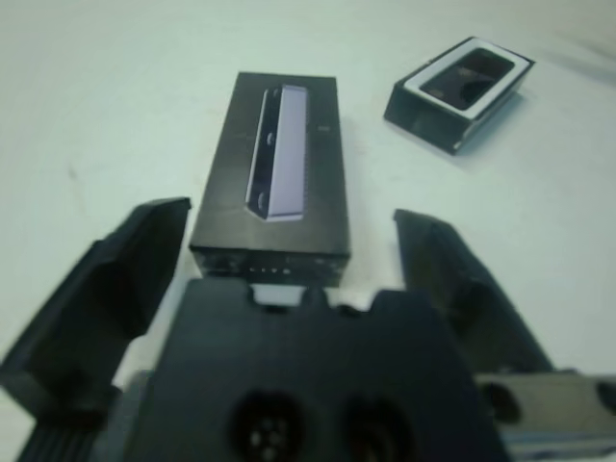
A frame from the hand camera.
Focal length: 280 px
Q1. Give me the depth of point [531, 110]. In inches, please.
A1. 7.4 in

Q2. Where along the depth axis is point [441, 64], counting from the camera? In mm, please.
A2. 172 mm

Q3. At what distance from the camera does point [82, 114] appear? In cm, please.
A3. 17.0 cm

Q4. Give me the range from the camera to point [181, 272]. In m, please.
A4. 0.113 m

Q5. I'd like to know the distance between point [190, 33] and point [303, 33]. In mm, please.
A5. 94 mm

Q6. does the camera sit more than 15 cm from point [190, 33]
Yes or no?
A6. Yes

